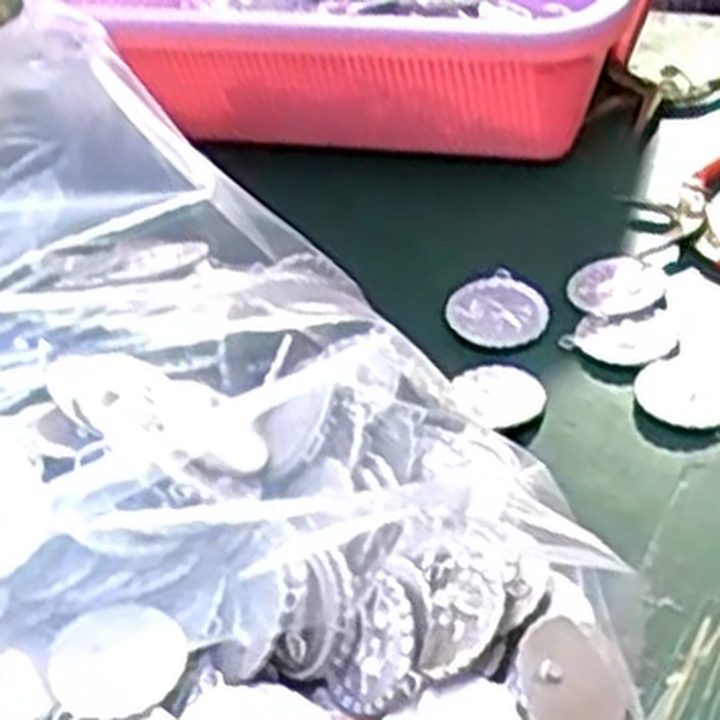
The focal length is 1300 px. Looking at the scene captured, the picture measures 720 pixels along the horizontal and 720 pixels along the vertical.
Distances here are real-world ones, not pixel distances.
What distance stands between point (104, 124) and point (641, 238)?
22.3 centimetres

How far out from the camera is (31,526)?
37.0 centimetres

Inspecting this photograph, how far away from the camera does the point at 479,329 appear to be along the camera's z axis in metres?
0.48

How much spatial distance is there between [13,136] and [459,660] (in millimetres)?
336

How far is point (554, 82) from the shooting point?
516mm

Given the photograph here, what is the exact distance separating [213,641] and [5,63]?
281 millimetres

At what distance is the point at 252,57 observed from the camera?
1.808 ft

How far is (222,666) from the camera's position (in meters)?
0.35

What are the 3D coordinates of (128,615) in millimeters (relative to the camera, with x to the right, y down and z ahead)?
(-65, 72, 368)

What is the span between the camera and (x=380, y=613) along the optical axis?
0.35 m

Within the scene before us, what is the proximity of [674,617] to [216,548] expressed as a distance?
0.14m

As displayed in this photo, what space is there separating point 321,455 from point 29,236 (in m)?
0.15

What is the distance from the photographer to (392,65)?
52.9 cm

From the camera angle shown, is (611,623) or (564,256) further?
(564,256)

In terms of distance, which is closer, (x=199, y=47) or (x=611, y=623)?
(x=611, y=623)

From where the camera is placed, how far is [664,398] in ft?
1.45

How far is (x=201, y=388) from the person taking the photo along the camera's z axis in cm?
39.8

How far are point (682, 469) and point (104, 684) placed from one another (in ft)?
0.64

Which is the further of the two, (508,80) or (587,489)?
(508,80)

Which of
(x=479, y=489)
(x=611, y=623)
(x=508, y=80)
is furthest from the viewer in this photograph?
(x=508, y=80)

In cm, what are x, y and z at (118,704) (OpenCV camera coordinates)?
(-6.5, 9.3, 35.0)

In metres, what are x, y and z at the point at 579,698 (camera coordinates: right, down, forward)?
(0.058, 0.090, 0.339)

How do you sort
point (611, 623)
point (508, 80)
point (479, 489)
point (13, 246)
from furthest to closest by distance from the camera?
point (508, 80)
point (13, 246)
point (479, 489)
point (611, 623)
